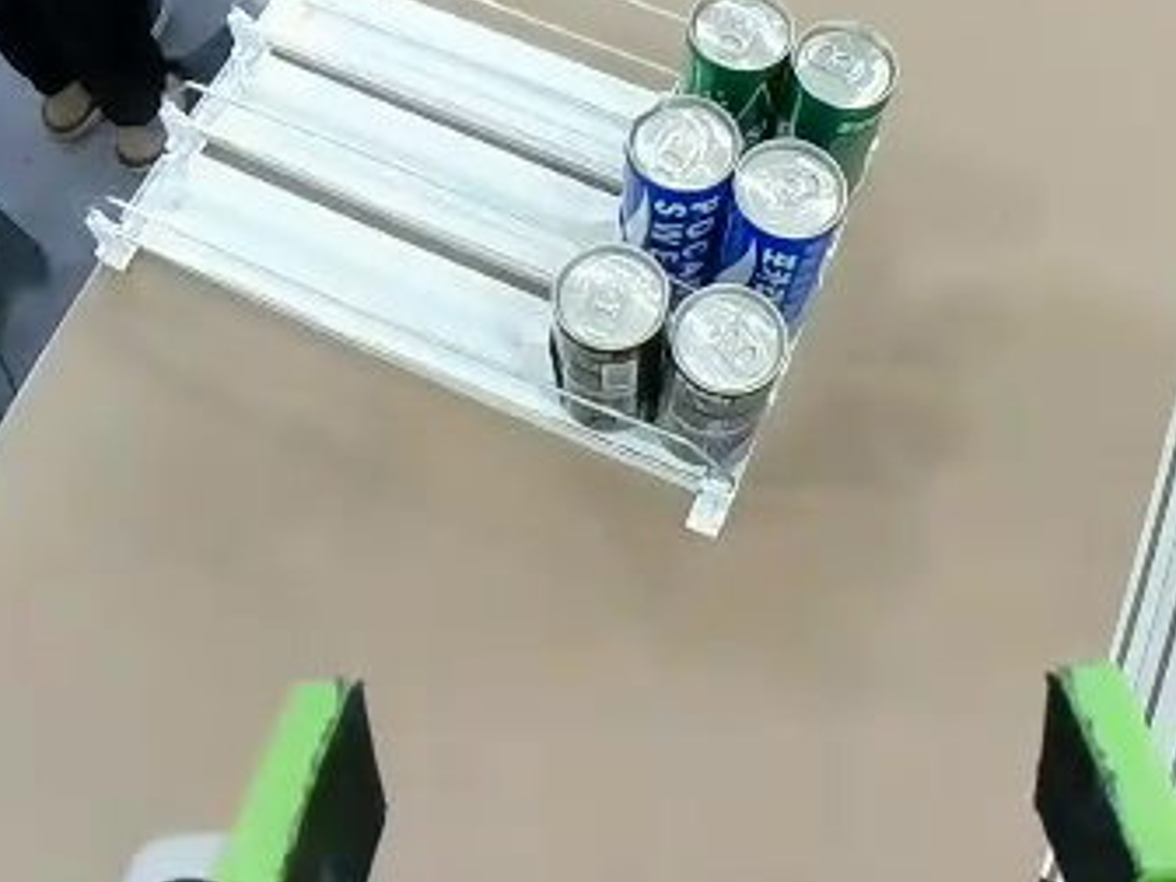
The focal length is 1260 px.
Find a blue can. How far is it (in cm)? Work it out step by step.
Pixel: (687, 145)
Edges: (626, 179), (729, 201)
Size in pixels = √((729 − 626)² + (201 − 179)²) = 105 px
Physical size ≈ 4.7 cm
Distance = focal length × physical size ÷ size in pixels = 1260 × 4.7 ÷ 105 = 56.4 cm
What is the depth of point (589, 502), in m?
0.64
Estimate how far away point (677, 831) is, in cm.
57.3
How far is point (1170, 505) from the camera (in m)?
0.81
